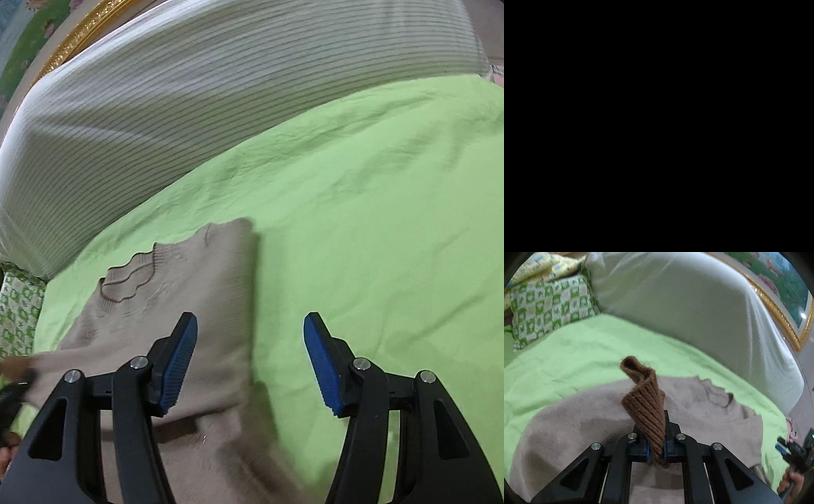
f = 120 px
Query: How far does the brown ribbed cuff at 645,399 lie from the point of view of this shot? Give it in meters.
Result: 0.072 metres
Query: What's the depth of the surface at 609,407 in this frame? Give it in meters.
Result: 0.155 metres
Query: distance from camera to the green bedsheet at 581,353? Give it in meters.
Result: 0.225 metres
Query: what is distance of the large white striped cushion at 678,300 to the camera
Give it in meters.
Result: 0.272 metres
